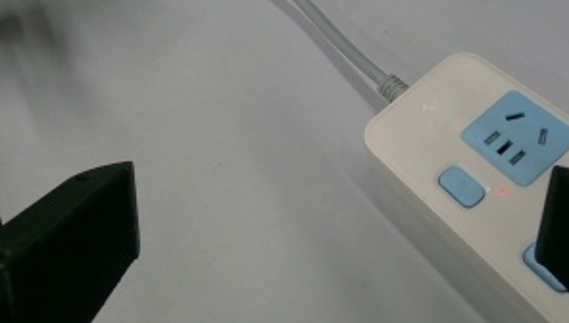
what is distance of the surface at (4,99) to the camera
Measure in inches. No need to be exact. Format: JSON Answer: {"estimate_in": 13}
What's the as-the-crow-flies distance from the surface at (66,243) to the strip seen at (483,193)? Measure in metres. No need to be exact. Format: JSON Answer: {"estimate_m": 0.15}
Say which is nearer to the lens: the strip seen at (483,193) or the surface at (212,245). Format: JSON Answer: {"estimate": "strip seen at (483,193)"}
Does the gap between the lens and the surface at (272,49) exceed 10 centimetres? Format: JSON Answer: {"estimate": true}
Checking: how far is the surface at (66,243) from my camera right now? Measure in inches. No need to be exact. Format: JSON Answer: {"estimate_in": 3}
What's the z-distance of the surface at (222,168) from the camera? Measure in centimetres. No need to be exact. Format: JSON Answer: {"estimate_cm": 24}
